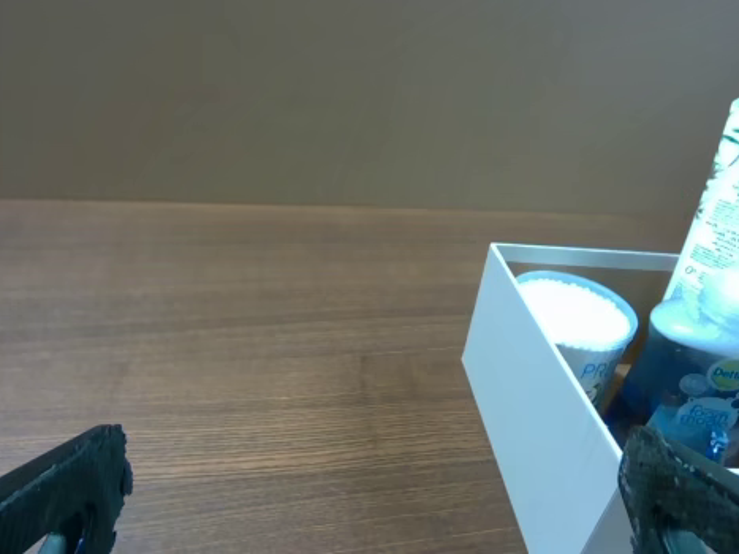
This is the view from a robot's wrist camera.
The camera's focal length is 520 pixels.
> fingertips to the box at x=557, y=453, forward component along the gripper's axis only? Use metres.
0.11m.
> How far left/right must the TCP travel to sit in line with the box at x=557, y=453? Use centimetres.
Best guess: 9cm right.
